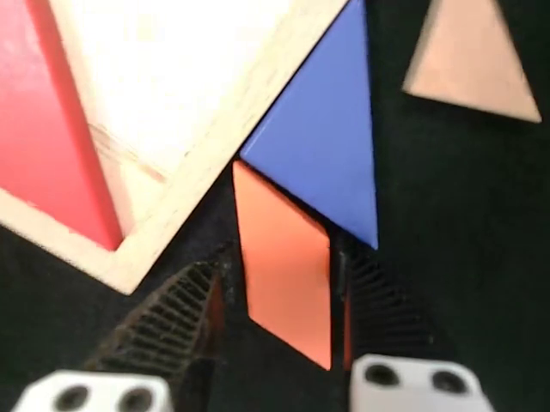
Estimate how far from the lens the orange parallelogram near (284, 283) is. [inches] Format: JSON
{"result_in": 4.7}
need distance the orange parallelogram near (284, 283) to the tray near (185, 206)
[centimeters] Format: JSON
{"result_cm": 3.9}
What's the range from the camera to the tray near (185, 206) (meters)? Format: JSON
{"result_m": 0.108}
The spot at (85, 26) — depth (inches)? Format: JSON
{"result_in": 3.8}
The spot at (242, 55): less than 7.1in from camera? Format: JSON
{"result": true}
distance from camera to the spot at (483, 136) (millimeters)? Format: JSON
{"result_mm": 109}
